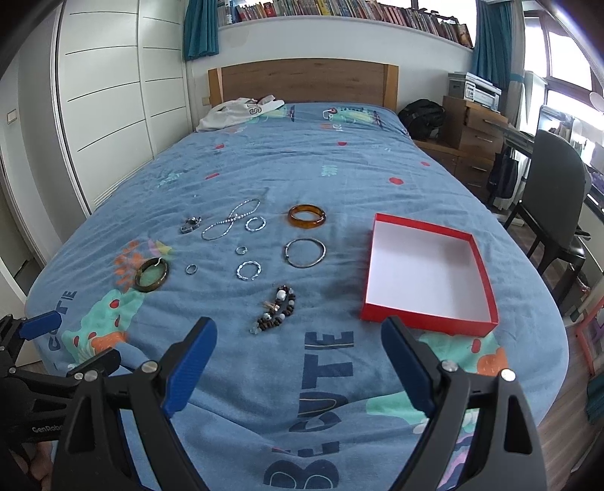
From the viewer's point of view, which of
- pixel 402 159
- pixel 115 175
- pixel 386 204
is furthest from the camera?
pixel 115 175

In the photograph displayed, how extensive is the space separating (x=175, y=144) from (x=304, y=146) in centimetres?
83.2

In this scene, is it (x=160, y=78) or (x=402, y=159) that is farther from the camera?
(x=160, y=78)

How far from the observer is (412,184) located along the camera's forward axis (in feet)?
1.978

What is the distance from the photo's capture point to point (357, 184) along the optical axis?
0.581 meters

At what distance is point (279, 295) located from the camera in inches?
12.58

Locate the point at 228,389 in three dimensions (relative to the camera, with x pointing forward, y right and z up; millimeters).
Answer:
(224, -80, -154)

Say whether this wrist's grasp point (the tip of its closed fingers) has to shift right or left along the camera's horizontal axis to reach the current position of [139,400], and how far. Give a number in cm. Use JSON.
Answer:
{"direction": "left", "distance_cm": 5.2}

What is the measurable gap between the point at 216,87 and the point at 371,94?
128.9 cm

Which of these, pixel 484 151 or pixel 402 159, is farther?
pixel 484 151

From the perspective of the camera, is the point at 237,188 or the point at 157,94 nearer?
the point at 237,188

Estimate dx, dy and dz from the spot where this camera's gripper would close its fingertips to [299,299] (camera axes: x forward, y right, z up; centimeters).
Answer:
(19.1, 0.0, -2.7)

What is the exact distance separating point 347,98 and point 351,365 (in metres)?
1.886

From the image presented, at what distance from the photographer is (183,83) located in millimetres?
1462

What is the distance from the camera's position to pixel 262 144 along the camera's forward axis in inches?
35.38

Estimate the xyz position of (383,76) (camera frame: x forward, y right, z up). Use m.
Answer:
(1.337, 0.670, 1.405)

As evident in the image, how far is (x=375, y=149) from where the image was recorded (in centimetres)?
84.0

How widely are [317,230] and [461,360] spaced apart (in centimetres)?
32.5

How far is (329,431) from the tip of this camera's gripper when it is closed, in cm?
14.2

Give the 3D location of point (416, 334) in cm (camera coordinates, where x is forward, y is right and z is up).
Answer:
(26.2, 15.5, -10.5)

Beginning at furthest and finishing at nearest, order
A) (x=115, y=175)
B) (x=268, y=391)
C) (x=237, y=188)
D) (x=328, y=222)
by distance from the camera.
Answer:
(x=115, y=175) > (x=237, y=188) > (x=328, y=222) > (x=268, y=391)

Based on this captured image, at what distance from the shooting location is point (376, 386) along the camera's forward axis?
22.2 cm

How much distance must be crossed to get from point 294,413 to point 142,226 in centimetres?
52.1

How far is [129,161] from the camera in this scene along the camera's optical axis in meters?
1.109

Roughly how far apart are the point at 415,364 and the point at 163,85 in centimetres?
208.2

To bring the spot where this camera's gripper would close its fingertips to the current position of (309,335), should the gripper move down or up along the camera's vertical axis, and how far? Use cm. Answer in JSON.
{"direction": "down", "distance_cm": 6.5}

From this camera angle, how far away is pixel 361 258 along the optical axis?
36.8cm
